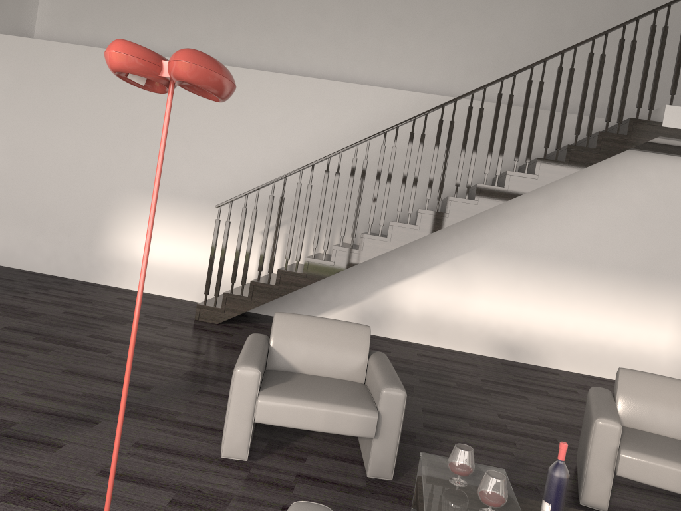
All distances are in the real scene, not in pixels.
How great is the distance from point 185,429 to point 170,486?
701 mm

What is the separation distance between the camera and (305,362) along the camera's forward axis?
372cm

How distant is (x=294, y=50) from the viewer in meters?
8.29

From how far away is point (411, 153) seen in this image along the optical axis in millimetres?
7146

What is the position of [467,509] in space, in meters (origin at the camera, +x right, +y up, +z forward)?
(0.50, -1.09, 2.32)

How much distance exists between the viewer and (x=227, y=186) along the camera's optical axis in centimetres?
741

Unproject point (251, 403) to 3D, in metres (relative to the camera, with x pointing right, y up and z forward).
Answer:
(-0.47, -0.90, 3.12)

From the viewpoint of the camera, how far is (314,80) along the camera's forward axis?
23.8ft

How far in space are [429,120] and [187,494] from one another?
5361 mm

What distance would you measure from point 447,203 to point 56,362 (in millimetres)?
3870

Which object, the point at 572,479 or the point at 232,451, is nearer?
the point at 232,451

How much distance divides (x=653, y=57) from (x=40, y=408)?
316 inches

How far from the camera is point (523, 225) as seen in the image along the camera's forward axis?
276 inches

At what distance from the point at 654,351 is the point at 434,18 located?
16.6 feet

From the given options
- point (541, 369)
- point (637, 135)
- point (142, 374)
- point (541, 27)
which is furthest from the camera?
point (541, 27)

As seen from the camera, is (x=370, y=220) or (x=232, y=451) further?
(x=370, y=220)

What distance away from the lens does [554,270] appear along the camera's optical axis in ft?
22.9

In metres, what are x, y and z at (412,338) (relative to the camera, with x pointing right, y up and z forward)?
(0.88, -1.29, 7.18)

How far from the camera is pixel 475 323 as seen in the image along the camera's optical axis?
7094 millimetres

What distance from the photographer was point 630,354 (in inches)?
272

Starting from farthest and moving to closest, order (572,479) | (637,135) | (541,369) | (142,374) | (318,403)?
(541,369) > (637,135) > (142,374) > (572,479) > (318,403)

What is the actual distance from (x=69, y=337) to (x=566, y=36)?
23.0 feet

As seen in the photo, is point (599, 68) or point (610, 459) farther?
point (599, 68)
